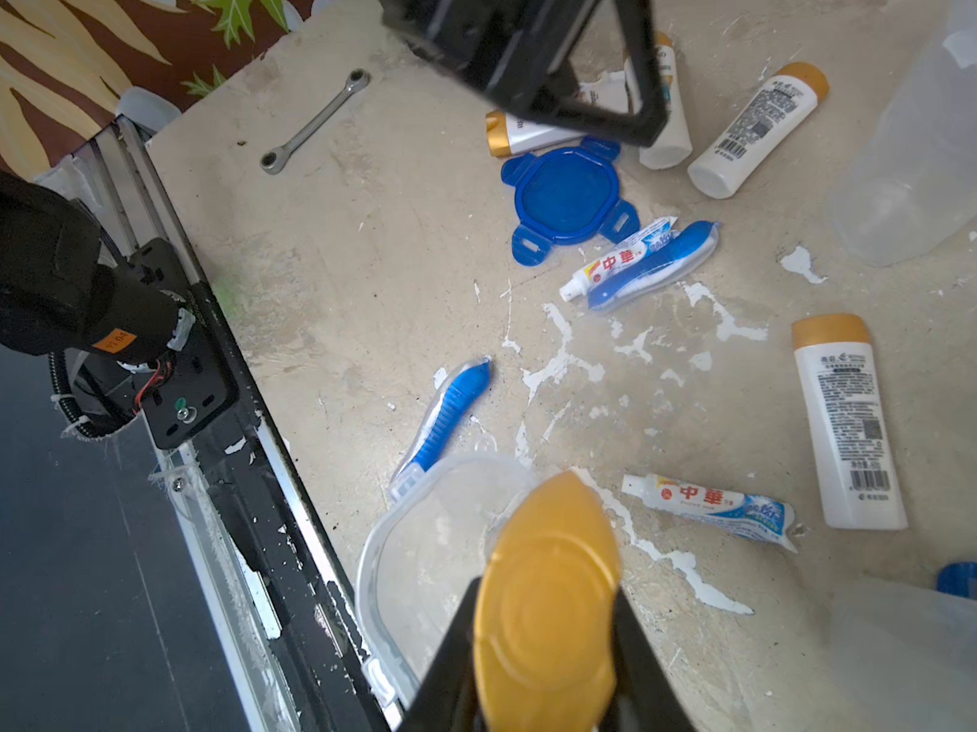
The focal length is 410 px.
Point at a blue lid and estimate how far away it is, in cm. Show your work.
Pixel: (571, 207)
Edges: (517, 213), (618, 185)
Apparent size = √((618 - 517)² + (213 - 185)²) = 105 px
Physical size ≈ 8.4 cm
Depth = focal length × physical size / apparent size = 410 × 8.4 / 105 = 32.8 cm
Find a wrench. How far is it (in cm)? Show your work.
Pixel: (274, 158)
Edges: (264, 170), (364, 71)
Apparent size = √((364 - 264)² + (170 - 71)²) = 141 px
Physical size ≈ 14.1 cm
Depth = focal length × physical size / apparent size = 410 × 14.1 / 141 = 41.0 cm
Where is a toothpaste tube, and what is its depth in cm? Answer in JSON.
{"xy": [750, 516], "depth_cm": 24.2}
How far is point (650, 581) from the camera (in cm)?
25.3
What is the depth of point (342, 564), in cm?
29.0
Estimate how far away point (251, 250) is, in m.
0.389
